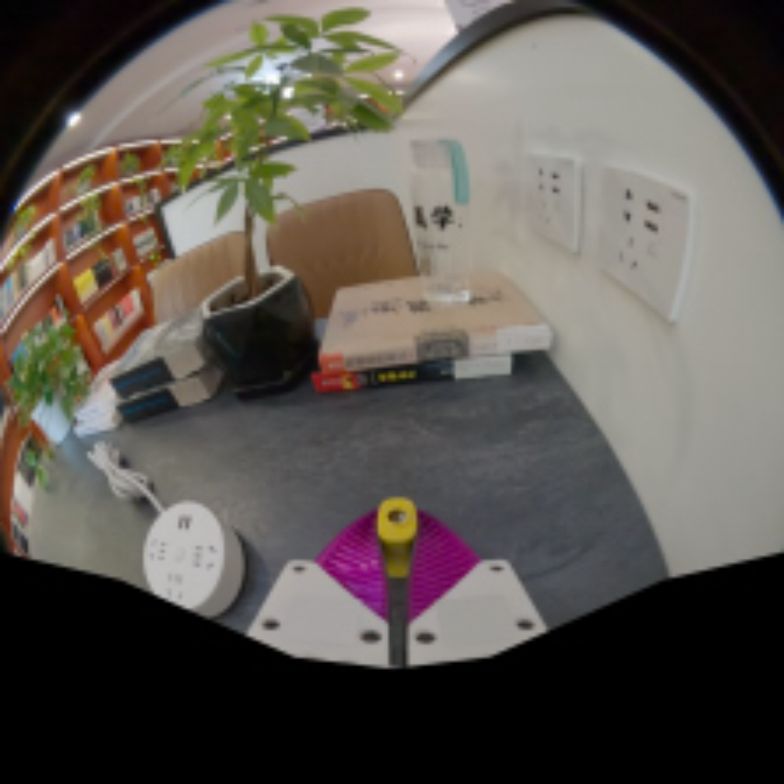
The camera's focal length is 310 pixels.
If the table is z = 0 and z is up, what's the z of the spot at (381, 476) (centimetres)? 0.0 centimeters.
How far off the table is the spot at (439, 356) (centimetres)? 3.4 centimeters.
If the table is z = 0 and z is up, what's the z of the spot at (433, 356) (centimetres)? 3.5 centimeters.
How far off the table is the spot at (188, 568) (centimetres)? 3.2 centimeters.
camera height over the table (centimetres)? 21.1 centimeters.
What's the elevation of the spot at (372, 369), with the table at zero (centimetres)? 2.6 centimeters.
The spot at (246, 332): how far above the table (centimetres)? 9.0 centimeters.
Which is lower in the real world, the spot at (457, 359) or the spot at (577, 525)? The spot at (577, 525).
